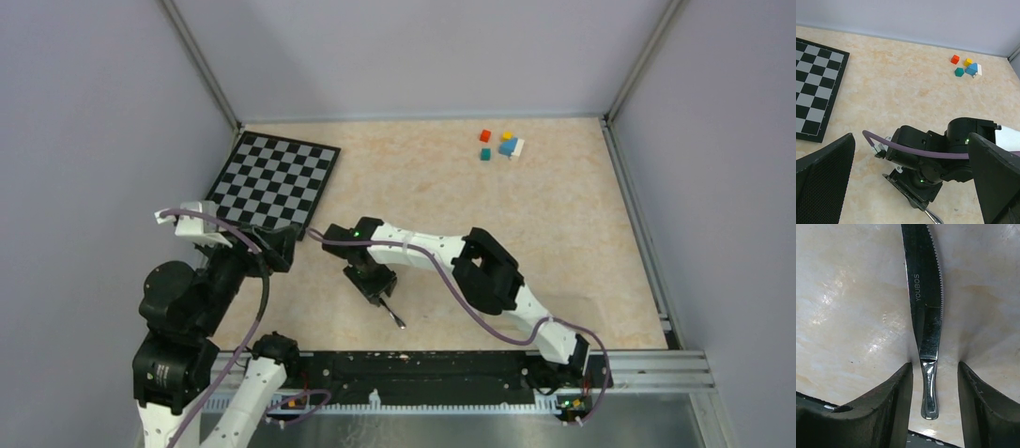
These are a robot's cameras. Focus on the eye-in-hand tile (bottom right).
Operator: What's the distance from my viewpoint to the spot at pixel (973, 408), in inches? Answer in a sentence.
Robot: The spot at pixel (973, 408) is at a depth of 3.0 inches.
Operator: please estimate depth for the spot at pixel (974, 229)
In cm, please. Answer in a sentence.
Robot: The spot at pixel (974, 229) sits 7.8 centimeters from the camera.
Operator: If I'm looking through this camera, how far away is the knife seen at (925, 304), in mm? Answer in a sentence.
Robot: The knife seen at (925, 304) lies at roughly 105 millimeters from the camera.
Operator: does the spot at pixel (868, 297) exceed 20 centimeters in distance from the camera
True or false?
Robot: false
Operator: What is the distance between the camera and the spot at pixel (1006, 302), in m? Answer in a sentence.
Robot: The spot at pixel (1006, 302) sits 0.100 meters from the camera.
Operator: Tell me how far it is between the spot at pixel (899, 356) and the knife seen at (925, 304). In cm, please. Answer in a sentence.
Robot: Between the spot at pixel (899, 356) and the knife seen at (925, 304), the distance is 5.1 centimeters.
